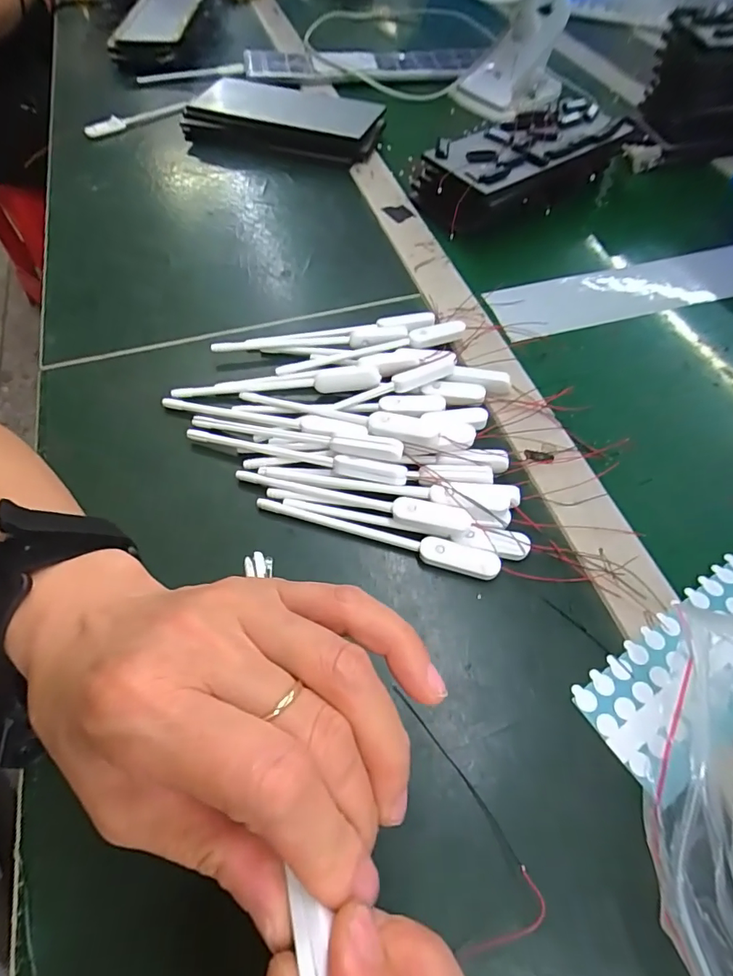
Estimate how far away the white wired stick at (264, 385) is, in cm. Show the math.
Edges: (171, 394), (380, 377)
Real span ≈ 14.5 cm
Span in the image = √((380 − 171)² + (394 − 377)²) = 210 px
Focal length ≈ 480 px
Distance = focal length × real span / span in the image = 480 × 14.5 / 210 = 33.1 cm
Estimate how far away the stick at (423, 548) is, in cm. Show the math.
Edges: (257, 503), (500, 570)
Real span ≈ 14.6 cm
Span in the image = √((500 − 257)² + (570 − 503)²) = 252 px
Distance = focal length × real span / span in the image = 480 × 14.6 / 252 = 27.8 cm
